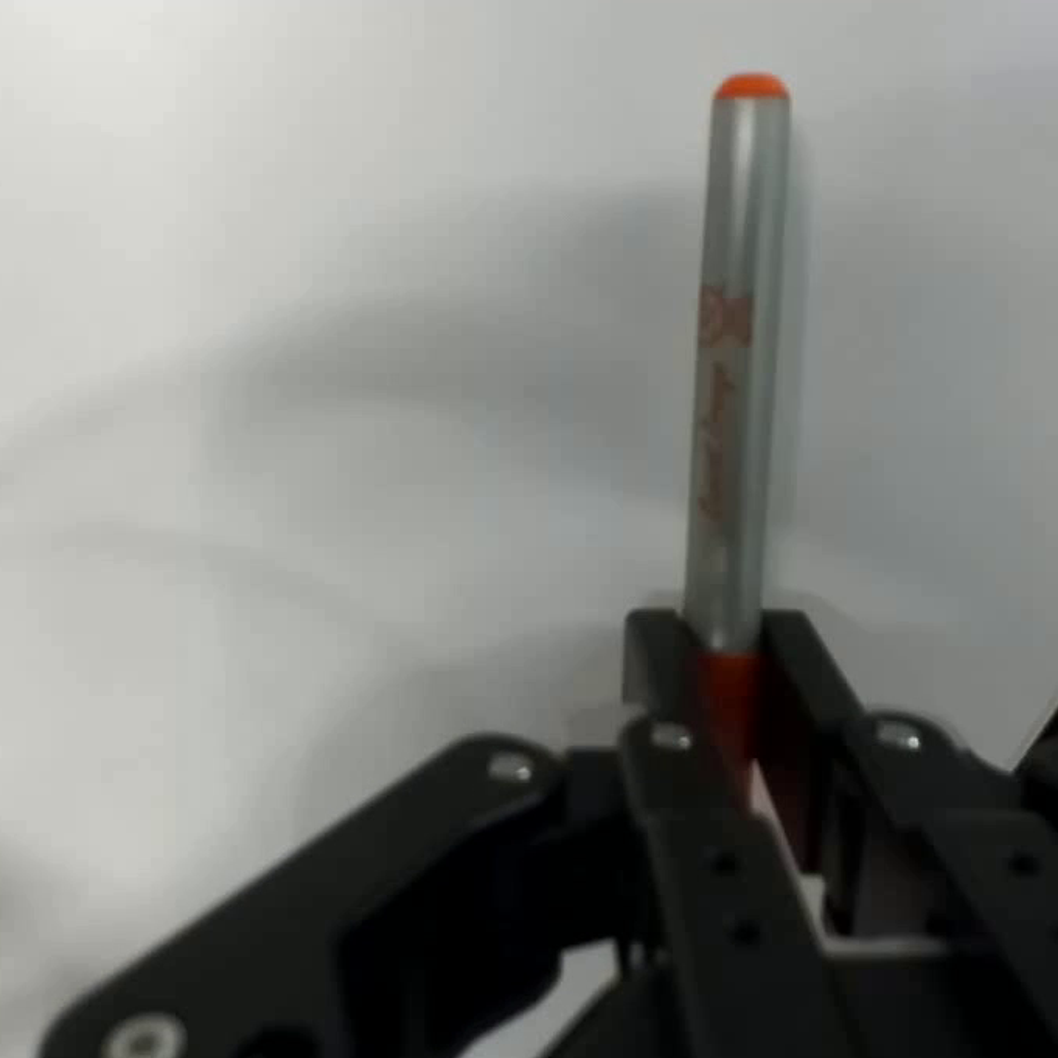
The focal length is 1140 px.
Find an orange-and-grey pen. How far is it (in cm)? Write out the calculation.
Location: (751, 98)
Edge pixels: (694, 421), (771, 426)
Size in the image = sqrt((771 - 694)**2 + (426 - 421)**2) = 77 px
True size ~ 1.1 cm
Depth = focal length * true size / size in the image = 1140 * 1.1 / 77 = 16.3 cm
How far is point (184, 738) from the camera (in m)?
0.181
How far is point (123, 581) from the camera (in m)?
0.171
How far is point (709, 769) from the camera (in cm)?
12.2
